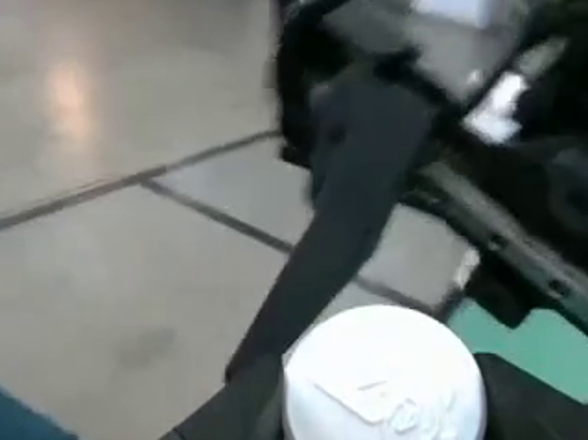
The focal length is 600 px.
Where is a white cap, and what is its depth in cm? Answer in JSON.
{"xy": [384, 398], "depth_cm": 8.9}
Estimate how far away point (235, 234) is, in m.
2.231
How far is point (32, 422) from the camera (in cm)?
69.5
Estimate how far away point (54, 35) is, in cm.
381.6
